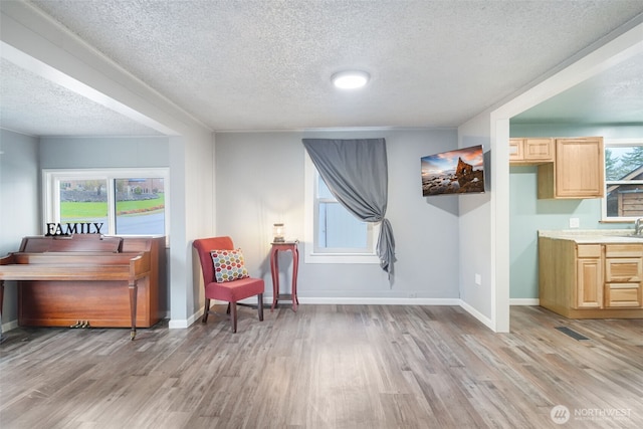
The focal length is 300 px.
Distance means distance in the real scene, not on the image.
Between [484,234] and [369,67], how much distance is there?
2354 mm

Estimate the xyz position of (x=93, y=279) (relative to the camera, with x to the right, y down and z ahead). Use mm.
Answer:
(-2329, 668, 3062)

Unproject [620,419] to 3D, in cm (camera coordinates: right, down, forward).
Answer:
(188, 129, 188)

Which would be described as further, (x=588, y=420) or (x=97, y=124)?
(x=97, y=124)

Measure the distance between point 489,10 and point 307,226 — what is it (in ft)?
10.3

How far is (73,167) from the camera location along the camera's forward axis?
4.10 metres

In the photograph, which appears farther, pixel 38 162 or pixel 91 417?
pixel 38 162

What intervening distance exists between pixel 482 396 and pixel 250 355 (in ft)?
6.29

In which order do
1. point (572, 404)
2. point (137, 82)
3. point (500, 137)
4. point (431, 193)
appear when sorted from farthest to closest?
point (431, 193)
point (500, 137)
point (137, 82)
point (572, 404)

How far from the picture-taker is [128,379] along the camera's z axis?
7.82 ft

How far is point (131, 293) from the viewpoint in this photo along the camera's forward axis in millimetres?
3131

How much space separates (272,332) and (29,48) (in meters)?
2.97

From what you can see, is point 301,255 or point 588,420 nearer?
point 588,420

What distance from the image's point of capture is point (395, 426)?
183 cm

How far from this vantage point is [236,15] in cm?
171

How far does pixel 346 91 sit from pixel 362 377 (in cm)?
251

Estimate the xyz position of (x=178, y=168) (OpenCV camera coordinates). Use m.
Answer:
(-1.67, -0.54, 3.48)

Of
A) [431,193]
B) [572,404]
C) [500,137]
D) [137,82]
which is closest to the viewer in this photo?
[572,404]

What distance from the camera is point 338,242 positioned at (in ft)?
14.4

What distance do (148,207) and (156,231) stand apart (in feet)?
1.17

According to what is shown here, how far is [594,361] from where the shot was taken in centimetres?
260

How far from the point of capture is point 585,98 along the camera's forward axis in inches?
123

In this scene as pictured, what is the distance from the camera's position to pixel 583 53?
215 cm
